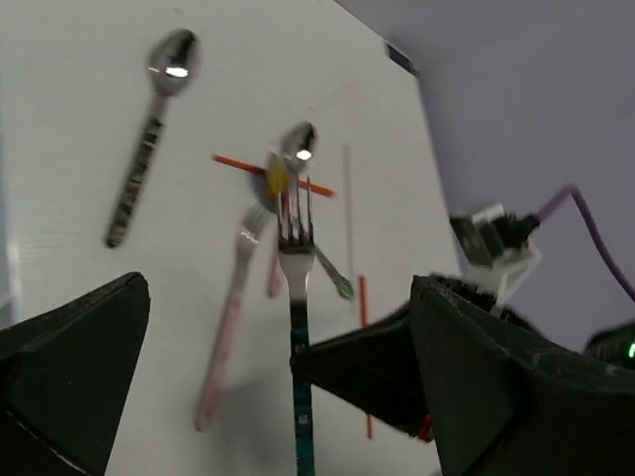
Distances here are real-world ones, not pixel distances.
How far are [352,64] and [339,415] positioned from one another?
1.667 feet

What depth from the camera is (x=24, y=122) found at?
30.4 cm

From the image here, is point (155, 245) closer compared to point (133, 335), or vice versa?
point (133, 335)

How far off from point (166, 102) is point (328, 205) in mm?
238

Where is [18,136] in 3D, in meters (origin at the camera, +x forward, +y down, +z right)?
(0.299, -0.068, -0.198)

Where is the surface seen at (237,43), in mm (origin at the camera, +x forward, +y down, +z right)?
(508, -213, -88)

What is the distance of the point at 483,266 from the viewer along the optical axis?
1.035 ft

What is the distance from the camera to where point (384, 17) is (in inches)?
31.21

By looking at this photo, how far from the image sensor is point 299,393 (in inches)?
11.74

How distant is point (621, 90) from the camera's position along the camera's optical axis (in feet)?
2.599

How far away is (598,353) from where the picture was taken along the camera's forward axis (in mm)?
268

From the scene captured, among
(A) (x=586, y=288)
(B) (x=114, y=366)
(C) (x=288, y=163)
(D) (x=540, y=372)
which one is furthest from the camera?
(A) (x=586, y=288)

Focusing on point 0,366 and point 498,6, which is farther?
point 498,6

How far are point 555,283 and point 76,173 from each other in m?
0.785

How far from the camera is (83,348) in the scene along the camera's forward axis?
104 millimetres

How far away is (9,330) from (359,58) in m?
0.734

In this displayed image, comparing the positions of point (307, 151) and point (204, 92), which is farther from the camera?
point (307, 151)

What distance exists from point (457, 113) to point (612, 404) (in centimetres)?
96.8

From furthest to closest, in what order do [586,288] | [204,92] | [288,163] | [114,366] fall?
[586,288]
[288,163]
[204,92]
[114,366]

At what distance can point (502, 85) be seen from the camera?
903mm

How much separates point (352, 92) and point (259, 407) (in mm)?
474

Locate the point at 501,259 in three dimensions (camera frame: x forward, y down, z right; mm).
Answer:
(306, 14, 117)

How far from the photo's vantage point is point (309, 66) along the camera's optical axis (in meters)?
0.620
